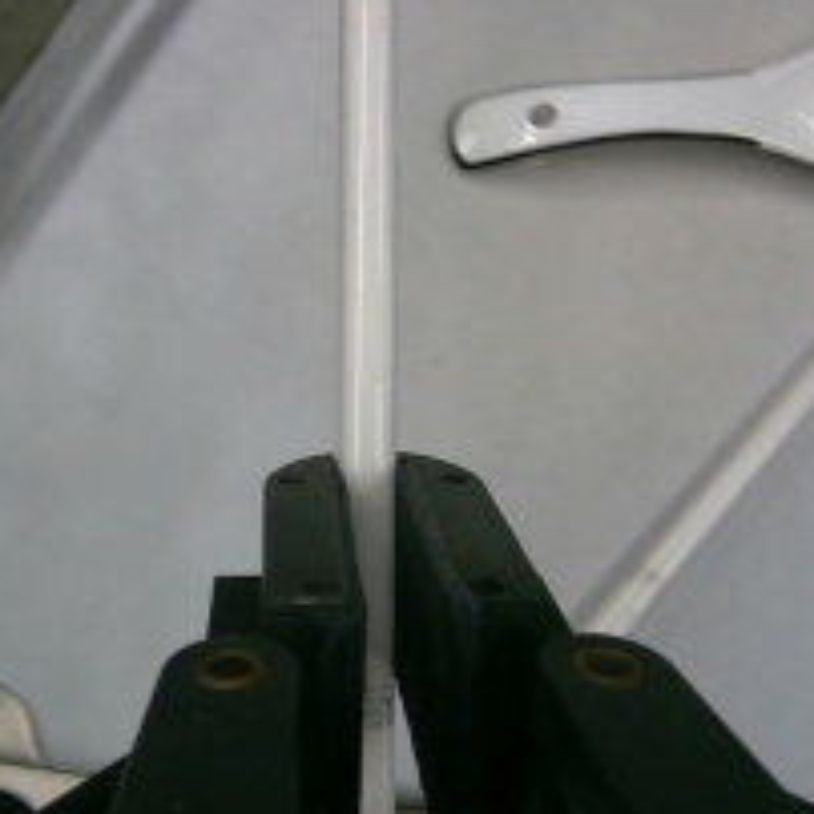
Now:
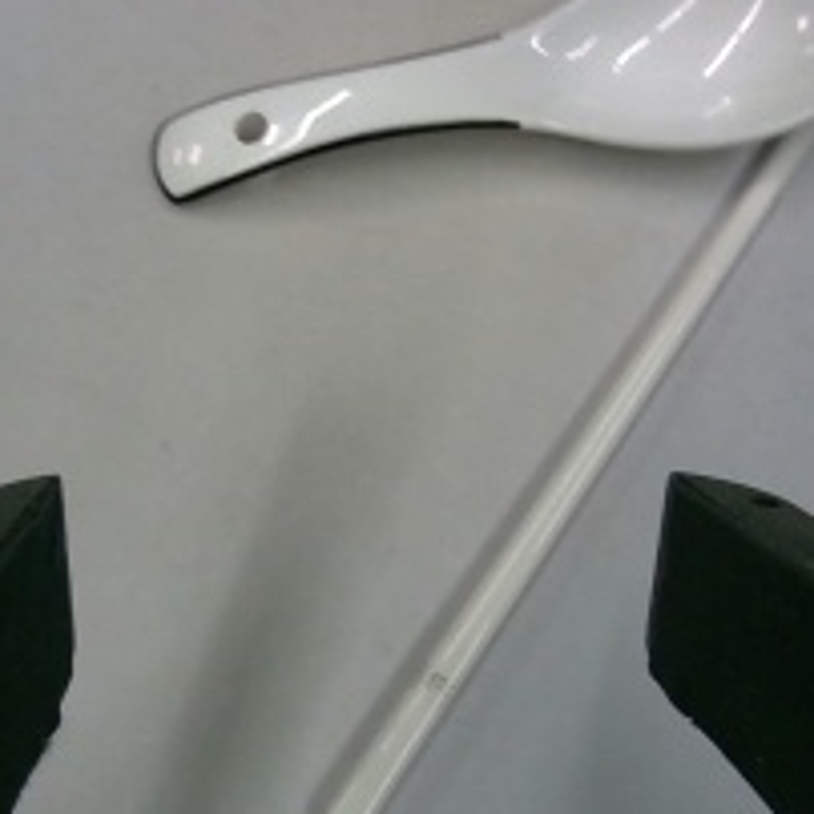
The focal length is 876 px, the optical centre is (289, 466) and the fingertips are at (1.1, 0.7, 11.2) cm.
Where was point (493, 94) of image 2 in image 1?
[741, 116]
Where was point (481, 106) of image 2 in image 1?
[730, 124]
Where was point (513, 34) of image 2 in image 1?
[763, 71]
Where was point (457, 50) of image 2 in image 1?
[715, 78]
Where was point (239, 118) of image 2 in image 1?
[535, 105]
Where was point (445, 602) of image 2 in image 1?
[654, 520]
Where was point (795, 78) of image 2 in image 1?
out of view
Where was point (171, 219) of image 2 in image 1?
[457, 181]
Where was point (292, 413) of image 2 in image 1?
[542, 349]
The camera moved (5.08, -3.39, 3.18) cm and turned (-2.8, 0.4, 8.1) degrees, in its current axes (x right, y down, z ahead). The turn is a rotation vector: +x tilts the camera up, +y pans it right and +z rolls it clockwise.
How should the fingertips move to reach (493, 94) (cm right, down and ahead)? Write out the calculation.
Match in image 1: (741, 116)
Lens distortion: small
With the camera's turn undone = (741, 116) rotated by (2.8, -0.4, -8.1) degrees = (686, 5)
Disparity in x = 686 - 493 = 193 px
Pixels from centre = 686 - 289 = 397 px
Depth = (focal length × move right - pixels from centre × move ahead) / disparity = (876 × 5.08 - 397 × 3.18) / 193 = (4450.08 - 1262.46) / 193 = 3187.62 / 193 = 16.5 cm
Right of the camera = (x - centre x) × depth / focal length = (493 - 289) × 16.5 / 876 = 3.8 cm
Down from the camera = (y - centre y) × depth / focal length = (94 - 466) × 16.5 / 876 = -7.0 cm
Offset = (right, down, depth) - fingertips = (3.8, -7.0, 16.5) - (1.1, 0.7, 11.2) = (2.7, -7.7, 5.3) cm
Would the fingertips close on that exact spot? no
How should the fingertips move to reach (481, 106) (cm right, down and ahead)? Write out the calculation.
Match in image 1: (730, 124)
Lens distortion: small
With the camera's turn undone = (730, 124) rotated by (2.8, -0.4, -8.1) degrees = (676, 15)
Disparity in x = 676 - 481 = 195 px
Pixels from centre = 676 - 289 = 387 px
Depth = (focal length × move right - pixels from centre × move ahead) / disparity = (876 × 5.08 - 387 × 3.18) / 195 = (4450.08 - 1230.66) / 195 = 3219.42 / 195 = 16.5 cm
Right of the camera = (x - centre x) × depth / focal length = (481 - 289) × 16.5 / 876 = 3.6 cm
Down from the camera = (y - centre y) × depth / focal length = (106 - 466) × 16.5 / 876 = -6.8 cm
Offset = (right, down, depth) - fingertips = (3.6, -6.8, 16.5) - (1.1, 0.7, 11.2) = (2.5, -7.5, 5.3) cm
Would the fingertips close on that exact spot? no
